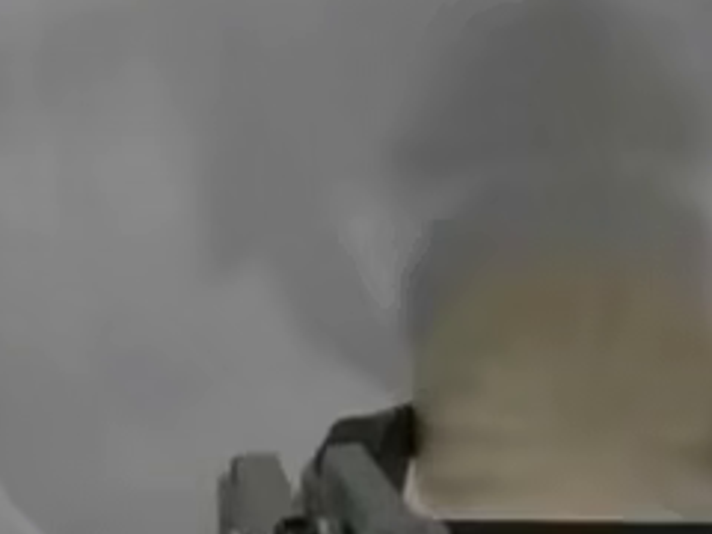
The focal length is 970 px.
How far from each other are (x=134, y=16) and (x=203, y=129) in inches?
1.16

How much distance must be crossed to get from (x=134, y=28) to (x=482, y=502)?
0.443ft

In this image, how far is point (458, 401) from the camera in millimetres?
231

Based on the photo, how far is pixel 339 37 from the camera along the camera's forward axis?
0.764ft

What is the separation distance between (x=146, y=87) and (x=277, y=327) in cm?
6.4

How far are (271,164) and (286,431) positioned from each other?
64 millimetres

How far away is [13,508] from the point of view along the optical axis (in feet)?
0.814

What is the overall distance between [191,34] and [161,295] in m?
0.061

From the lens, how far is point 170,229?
240 mm

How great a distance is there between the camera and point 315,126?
0.774 feet

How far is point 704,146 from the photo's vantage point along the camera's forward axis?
0.755ft

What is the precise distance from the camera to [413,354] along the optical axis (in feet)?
0.790

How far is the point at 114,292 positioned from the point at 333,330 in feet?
0.168

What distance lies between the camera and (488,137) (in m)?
0.233

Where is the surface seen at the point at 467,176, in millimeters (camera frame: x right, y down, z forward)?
(27, -22, 235)

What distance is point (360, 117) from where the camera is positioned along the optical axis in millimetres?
235

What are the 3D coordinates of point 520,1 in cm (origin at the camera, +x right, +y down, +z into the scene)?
(4.0, -6.5, 23.0)

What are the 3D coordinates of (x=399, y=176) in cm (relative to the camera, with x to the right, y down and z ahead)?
(1.1, -2.2, 23.7)
